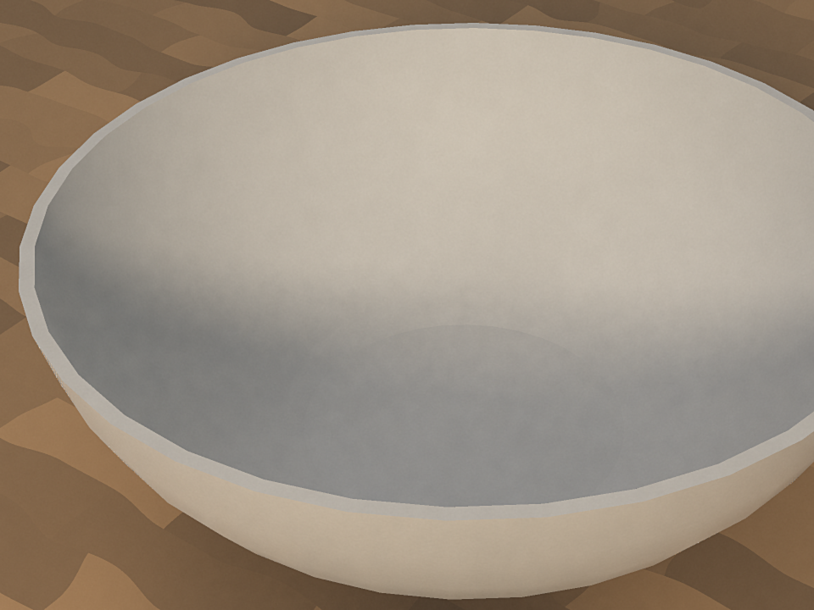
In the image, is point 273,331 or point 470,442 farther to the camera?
point 273,331

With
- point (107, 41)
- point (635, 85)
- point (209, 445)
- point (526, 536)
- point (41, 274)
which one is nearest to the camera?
point (526, 536)

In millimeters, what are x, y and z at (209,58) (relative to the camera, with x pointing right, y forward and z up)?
(-67, 489, 83)

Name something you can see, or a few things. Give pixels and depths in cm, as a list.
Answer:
- bowl (443,302): 36.3 cm

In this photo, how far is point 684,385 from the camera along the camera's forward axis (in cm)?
33.0

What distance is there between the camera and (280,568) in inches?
11.73

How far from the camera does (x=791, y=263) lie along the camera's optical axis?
32.4 centimetres

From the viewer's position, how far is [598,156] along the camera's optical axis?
365 millimetres

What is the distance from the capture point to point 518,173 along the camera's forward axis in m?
0.371

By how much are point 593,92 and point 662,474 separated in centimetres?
10.5

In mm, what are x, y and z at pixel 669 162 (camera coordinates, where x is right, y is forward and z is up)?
(64, 355, 35)

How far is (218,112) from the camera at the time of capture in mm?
351

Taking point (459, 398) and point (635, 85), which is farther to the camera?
point (635, 85)

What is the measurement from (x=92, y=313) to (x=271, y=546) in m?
0.084

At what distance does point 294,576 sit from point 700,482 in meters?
0.100

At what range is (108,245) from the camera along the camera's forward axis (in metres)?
0.322

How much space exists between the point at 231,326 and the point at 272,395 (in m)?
0.021

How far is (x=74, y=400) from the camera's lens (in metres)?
0.257
